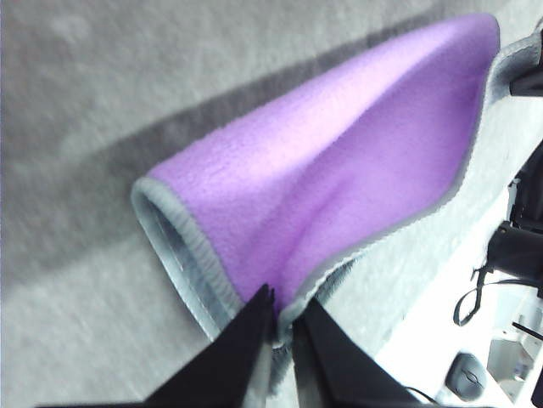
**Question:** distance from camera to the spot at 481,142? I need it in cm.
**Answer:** Around 37.3 centimeters.

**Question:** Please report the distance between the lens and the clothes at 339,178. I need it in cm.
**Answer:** That's 17.0 centimeters.

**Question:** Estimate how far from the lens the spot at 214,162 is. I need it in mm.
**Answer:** The spot at 214,162 sits about 132 millimeters away.

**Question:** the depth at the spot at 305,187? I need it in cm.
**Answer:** It's about 16.2 centimeters away.

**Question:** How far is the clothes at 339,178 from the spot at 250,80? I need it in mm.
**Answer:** It's about 56 millimeters.

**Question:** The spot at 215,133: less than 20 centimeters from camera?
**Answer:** Yes

